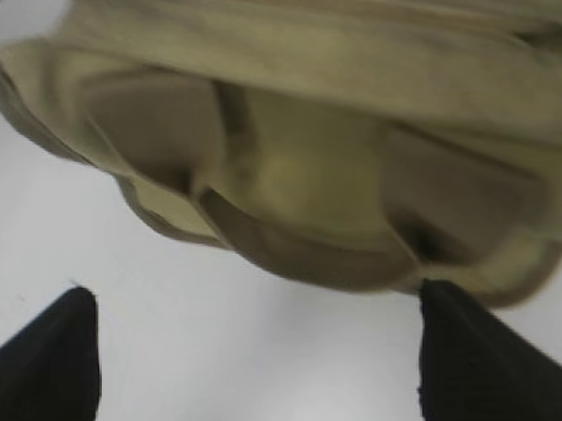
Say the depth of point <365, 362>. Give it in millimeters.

403

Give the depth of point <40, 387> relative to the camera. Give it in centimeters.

9.1

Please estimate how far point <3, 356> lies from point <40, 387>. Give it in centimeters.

0.7

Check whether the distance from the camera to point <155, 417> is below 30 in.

Yes

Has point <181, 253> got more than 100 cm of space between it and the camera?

No

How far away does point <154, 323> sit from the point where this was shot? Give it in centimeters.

42.6

